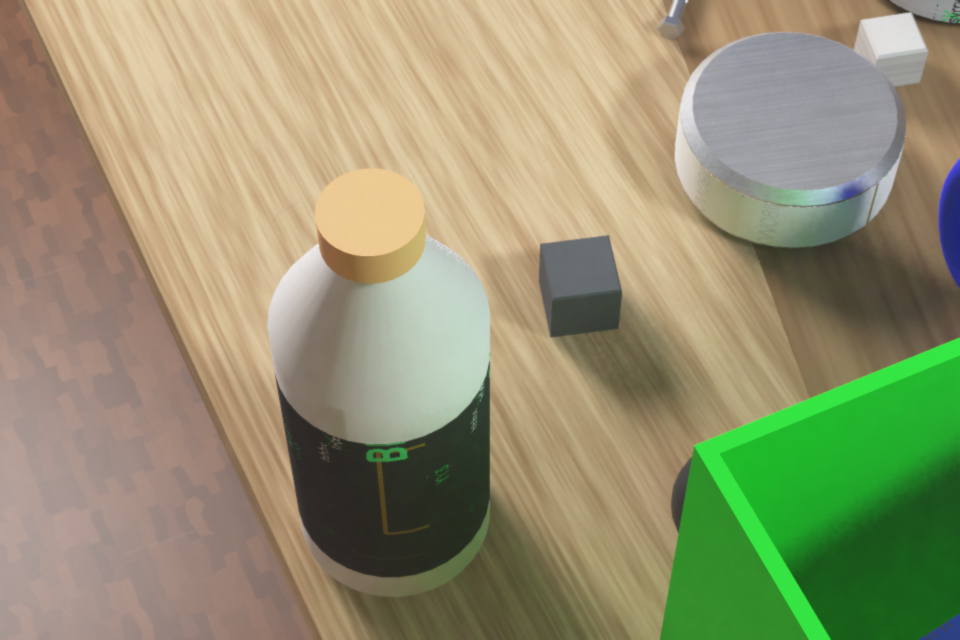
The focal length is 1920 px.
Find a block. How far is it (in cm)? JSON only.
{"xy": [893, 47], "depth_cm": 75.9}
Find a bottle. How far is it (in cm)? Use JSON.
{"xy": [384, 391], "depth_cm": 54.8}
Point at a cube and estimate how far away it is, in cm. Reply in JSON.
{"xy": [580, 286], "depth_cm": 69.1}
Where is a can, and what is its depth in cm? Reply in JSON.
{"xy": [789, 139], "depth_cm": 71.6}
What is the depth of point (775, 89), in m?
0.729
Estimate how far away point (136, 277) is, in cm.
176.3
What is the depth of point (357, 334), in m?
0.541
